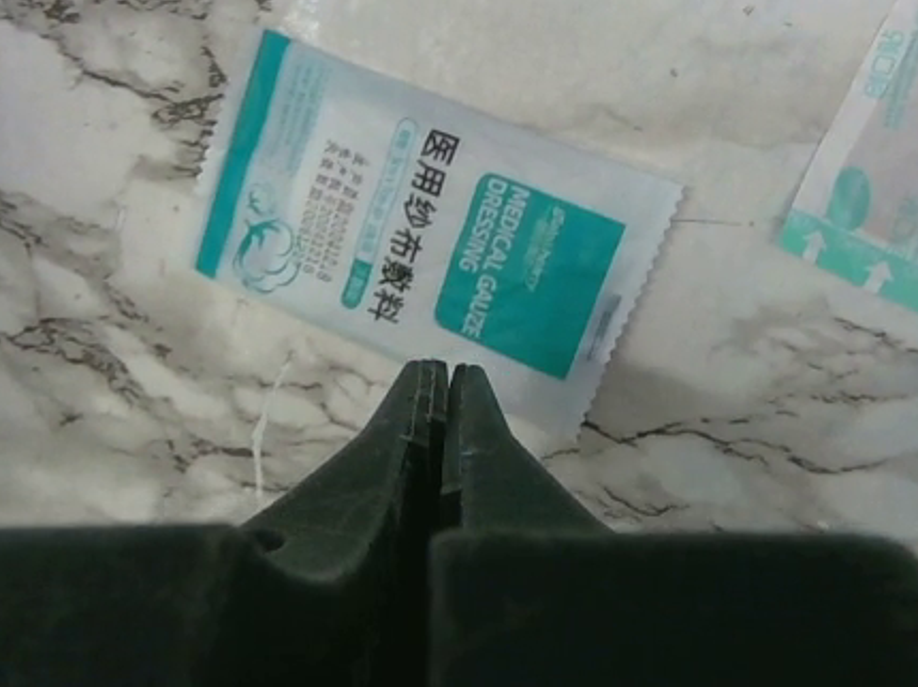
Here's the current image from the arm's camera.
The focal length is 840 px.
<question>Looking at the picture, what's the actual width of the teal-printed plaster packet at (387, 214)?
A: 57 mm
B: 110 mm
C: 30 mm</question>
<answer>A</answer>
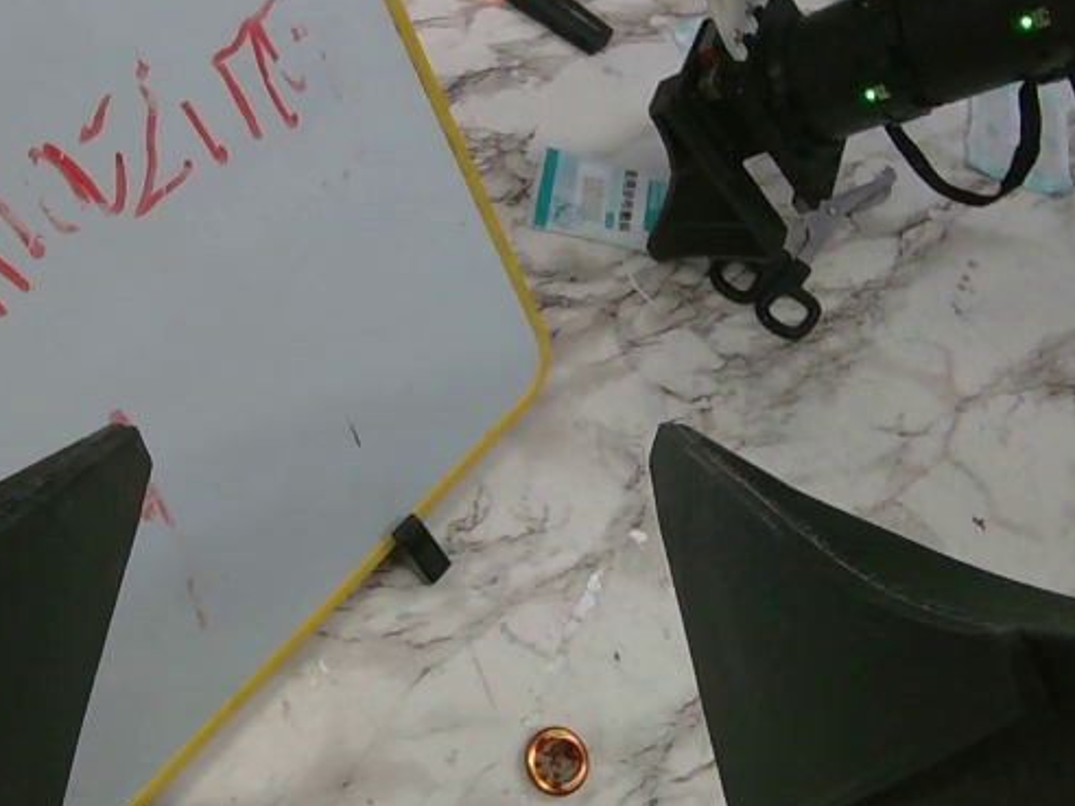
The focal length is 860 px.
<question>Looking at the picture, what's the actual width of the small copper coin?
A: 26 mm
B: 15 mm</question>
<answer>A</answer>
